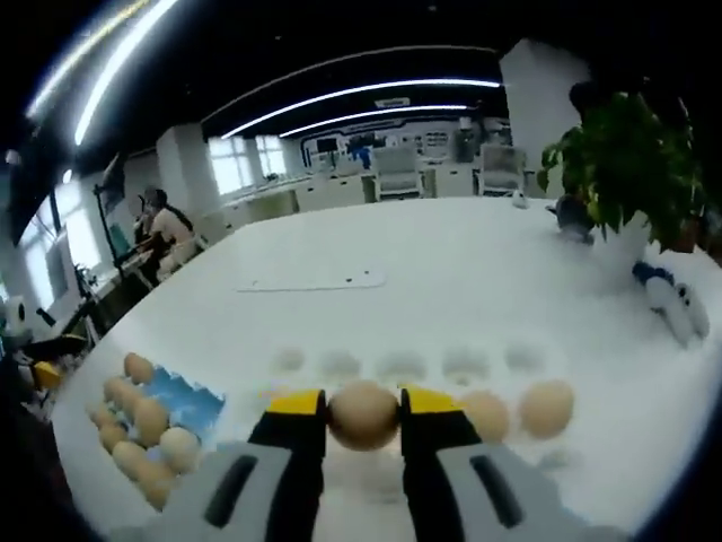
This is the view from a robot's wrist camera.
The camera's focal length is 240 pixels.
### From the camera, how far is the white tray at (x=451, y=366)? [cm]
I'd estimate 20 centimeters.

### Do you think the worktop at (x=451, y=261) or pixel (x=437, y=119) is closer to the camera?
Looks like the worktop at (x=451, y=261).

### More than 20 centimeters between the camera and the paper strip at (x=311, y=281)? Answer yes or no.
yes

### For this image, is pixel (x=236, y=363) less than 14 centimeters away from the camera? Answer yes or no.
no

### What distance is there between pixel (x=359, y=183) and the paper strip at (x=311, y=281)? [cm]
Around 216 centimeters, point to point.

